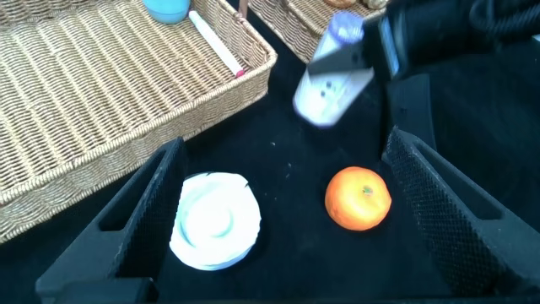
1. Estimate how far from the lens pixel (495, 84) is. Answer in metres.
About 0.510 m.
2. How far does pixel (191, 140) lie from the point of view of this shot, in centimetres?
About 36.0 cm.
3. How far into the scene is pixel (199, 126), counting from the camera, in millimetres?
About 355 mm.
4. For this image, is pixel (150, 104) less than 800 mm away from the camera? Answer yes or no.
Yes.
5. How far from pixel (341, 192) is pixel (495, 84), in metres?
About 0.437 m.
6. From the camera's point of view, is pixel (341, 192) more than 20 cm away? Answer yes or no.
Yes.
